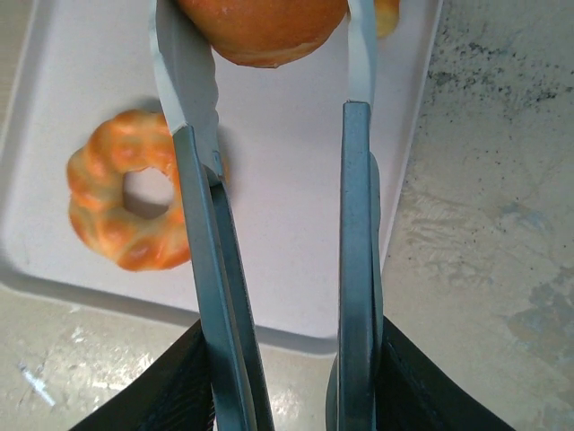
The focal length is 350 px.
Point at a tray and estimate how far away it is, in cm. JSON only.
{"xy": [84, 71], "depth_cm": 24.4}
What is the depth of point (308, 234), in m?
0.253
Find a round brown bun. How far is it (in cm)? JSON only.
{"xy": [256, 33], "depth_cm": 12.3}
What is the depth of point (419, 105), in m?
0.258
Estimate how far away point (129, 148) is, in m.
0.223
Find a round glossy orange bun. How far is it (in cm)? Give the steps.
Position in the image: (132, 143)
Edge pixels: (112, 118), (134, 270)
Span in the image = sqrt((134 - 112)^2 + (270 - 118)^2) = 154 px
Physical span ≈ 9.8 cm
Depth = focal length * physical span / span in the image = 350 * 9.8 / 154 = 22.3 cm
